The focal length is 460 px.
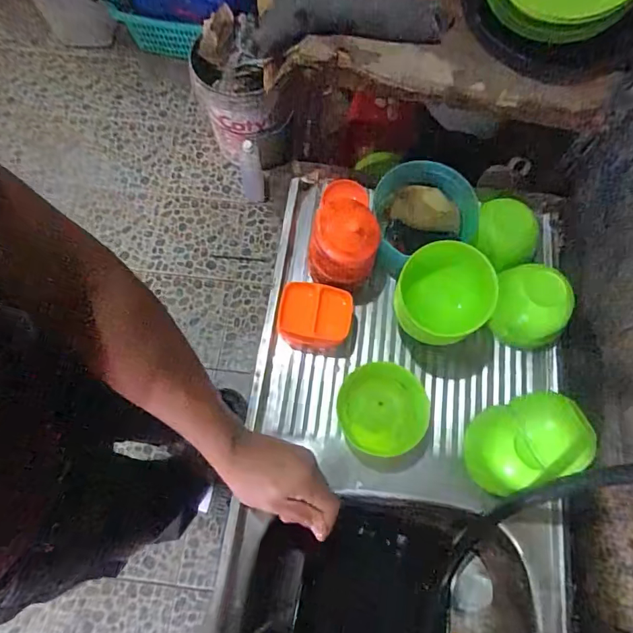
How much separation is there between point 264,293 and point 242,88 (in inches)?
23.76

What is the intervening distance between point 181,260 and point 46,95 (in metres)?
0.91

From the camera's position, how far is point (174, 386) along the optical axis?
0.46 meters

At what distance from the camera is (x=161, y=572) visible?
1216mm

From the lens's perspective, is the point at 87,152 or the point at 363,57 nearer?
the point at 363,57

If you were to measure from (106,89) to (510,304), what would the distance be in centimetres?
173.9

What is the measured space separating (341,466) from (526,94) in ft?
1.68

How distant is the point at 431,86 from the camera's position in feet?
1.82

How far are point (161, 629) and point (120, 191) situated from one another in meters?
1.34

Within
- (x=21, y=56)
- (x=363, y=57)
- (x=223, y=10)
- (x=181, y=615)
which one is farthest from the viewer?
(x=21, y=56)

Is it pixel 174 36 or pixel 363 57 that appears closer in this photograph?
pixel 363 57

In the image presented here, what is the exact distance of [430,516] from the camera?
636 millimetres

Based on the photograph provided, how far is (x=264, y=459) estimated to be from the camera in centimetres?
47.2

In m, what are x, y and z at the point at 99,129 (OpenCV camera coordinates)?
(-0.804, -0.691, 1.702)

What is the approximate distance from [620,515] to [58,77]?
7.016ft

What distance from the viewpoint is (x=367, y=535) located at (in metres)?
0.64

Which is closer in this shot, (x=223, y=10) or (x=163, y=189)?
(x=223, y=10)

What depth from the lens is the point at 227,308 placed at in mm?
1465

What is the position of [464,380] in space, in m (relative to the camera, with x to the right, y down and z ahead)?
(0.203, 0.087, 0.628)

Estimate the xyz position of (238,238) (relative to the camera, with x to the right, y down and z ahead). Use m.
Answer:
(-0.260, -0.260, 1.540)

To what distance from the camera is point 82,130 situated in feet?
5.60

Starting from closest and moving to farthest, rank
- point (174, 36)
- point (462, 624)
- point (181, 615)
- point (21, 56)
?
point (462, 624)
point (181, 615)
point (174, 36)
point (21, 56)

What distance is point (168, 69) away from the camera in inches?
67.17
